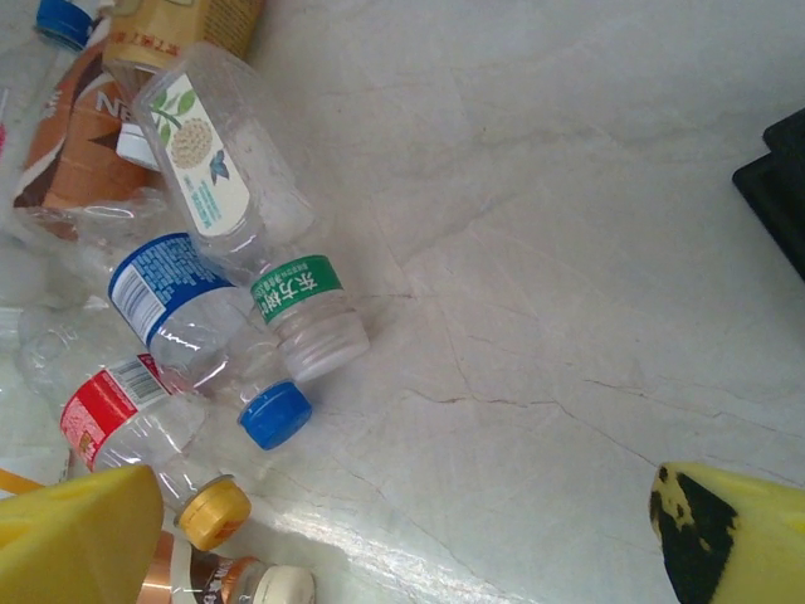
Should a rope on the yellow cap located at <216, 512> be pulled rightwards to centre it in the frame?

yes

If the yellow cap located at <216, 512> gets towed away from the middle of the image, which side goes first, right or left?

left

